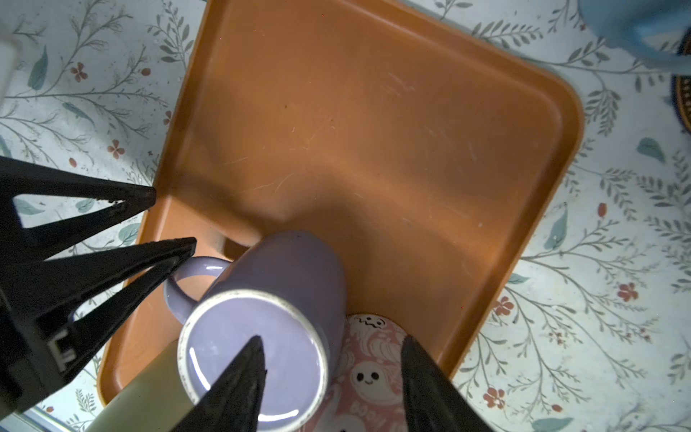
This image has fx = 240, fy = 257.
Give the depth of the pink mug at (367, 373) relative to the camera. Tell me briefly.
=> About 133 millimeters from the camera.
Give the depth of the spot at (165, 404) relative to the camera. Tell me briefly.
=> About 157 millimeters from the camera.
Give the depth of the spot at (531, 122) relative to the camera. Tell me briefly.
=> About 170 millimeters from the camera.
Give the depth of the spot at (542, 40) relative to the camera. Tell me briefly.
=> About 167 millimeters from the camera.
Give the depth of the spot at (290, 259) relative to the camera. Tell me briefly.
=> About 141 millimeters from the camera.
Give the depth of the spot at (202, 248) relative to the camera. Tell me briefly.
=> About 202 millimeters from the camera.
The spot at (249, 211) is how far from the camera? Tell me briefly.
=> Depth: 195 millimeters.
